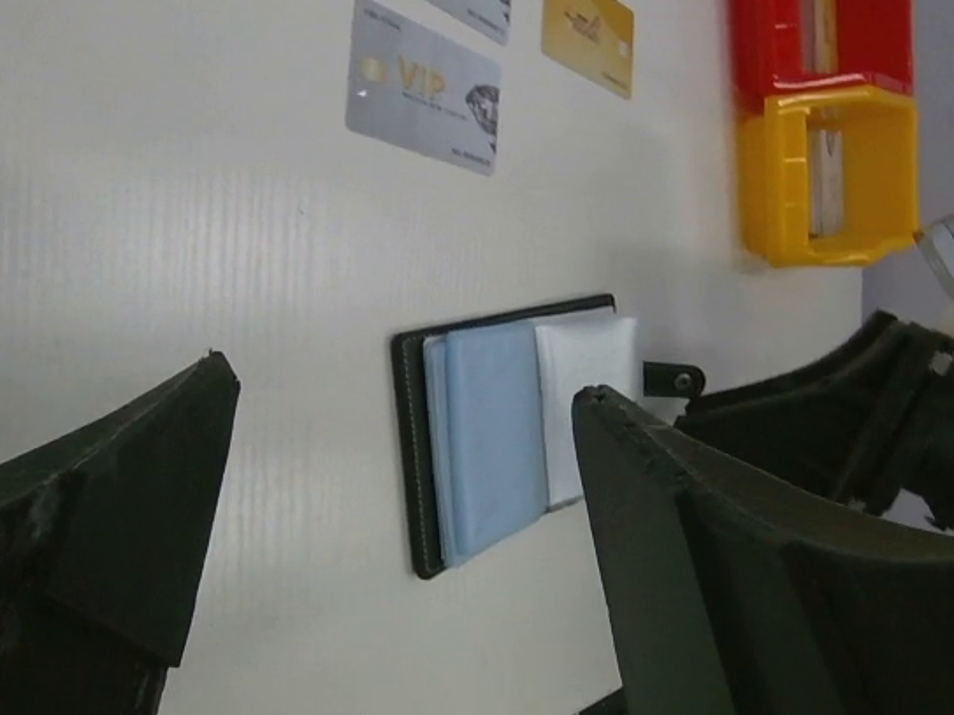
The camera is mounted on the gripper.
Suppose a calibration error shifted a marker from the silver VIP card at 424,93 to the gold card at 589,25. In which direction is the shift, left or right?
(A) right
(B) left
(A) right
Reading the picture like a line of English text, which of the gold card at 589,25 or the silver VIP card at 424,93 would you reach first?
(A) the silver VIP card
(B) the gold card
(A) the silver VIP card
